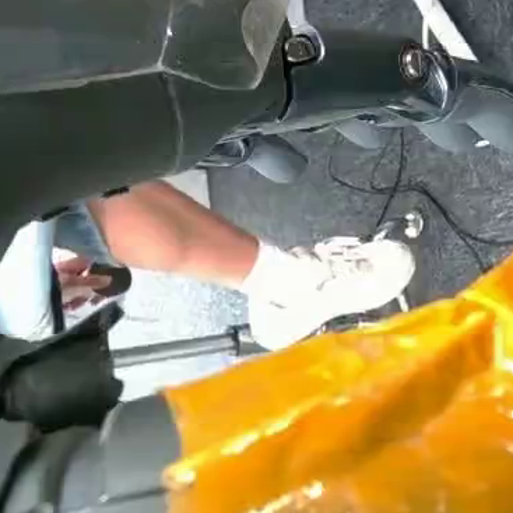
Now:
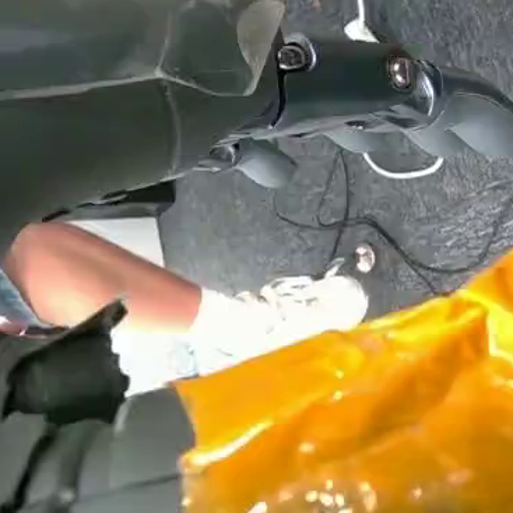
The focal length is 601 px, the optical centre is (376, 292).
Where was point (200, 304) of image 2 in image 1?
[257, 256]
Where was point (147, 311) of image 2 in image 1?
[209, 259]
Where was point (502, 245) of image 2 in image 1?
out of view
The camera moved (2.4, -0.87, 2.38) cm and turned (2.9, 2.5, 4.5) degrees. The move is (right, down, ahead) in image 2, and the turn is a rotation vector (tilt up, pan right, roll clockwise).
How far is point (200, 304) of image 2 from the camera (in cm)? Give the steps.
Same point in image 1: (257, 256)
Lens distortion: small
Without the rotation = (257, 256) rotated by (-2.9, -2.5, -4.5) degrees = (228, 297)
Disparity in x = 228 − 200 = 28 px
Pixels from centre = 228 − 376 = -148 px
Depth = (focal length × move right − pixels from centre × move ahead) ÷ disparity = (601 × 2.4 − (-148) × 2.38) ÷ 28 = (1442.4 − (-352.24)) ÷ 28 = 1794.64 ÷ 28 = 64.1 cm
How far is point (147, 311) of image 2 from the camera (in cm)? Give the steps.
Same point in image 1: (209, 259)
Lens distortion: small
Without the rotation = (209, 259) rotated by (-2.9, -2.5, -4.5) degrees = (180, 304)
Disparity in x = 180 − 147 = 33 px
Pixels from centre = 180 − 376 = -196 px
Depth = (focal length × move right − pixels from centre × move ahead) ÷ disparity = (601 × 2.4 − (-196) × 2.38) ÷ 33 = (1442.4 − (-466.48)) ÷ 33 = 1908.88 ÷ 33 = 57.8 cm
